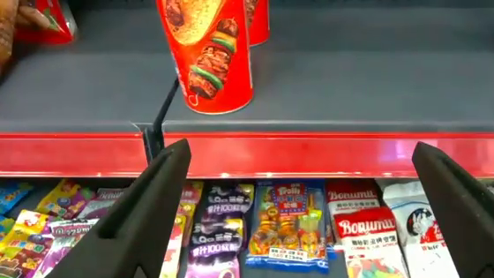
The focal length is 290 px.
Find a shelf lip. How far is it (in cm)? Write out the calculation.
Position in the image: (301, 154)
Edge pixels: (364, 132), (364, 176)
Size in pixels = 176 - 132 = 44 px
Physical size ≈ 3.8 cm
Distance = focal length · physical size / size in pixels = 290 · 3.8 / 44 = 25.0 cm
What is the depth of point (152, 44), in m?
0.35
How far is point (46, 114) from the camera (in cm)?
26.0
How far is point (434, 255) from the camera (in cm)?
57.0
